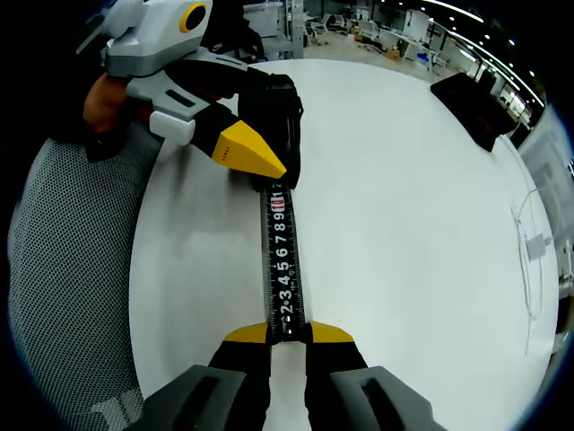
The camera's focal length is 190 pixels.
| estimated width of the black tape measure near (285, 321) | 0.8 inches |
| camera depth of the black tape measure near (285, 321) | 4.1 inches |
